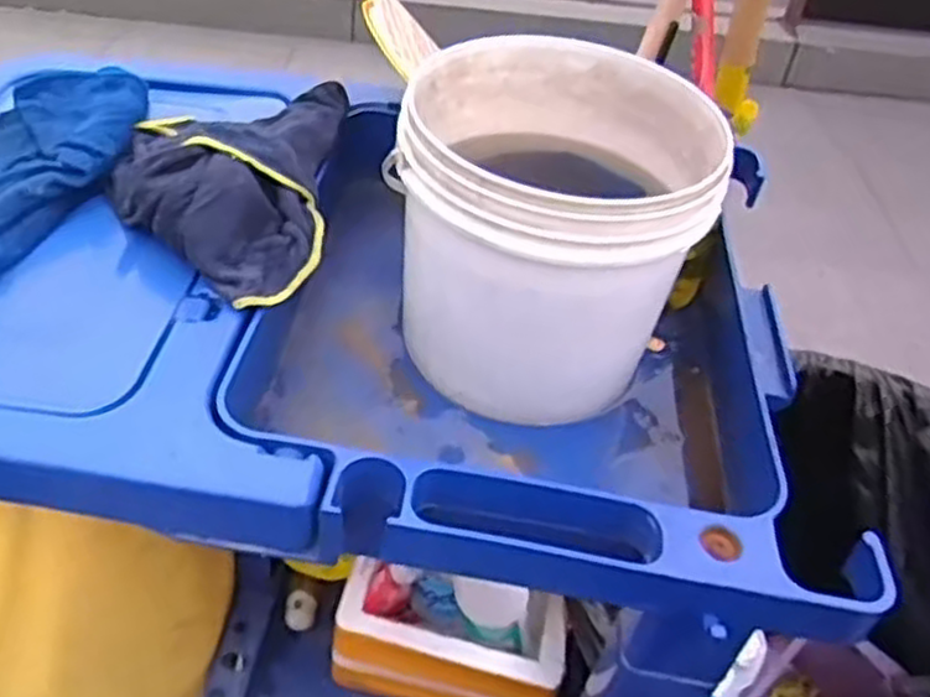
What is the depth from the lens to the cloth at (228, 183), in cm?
64.0
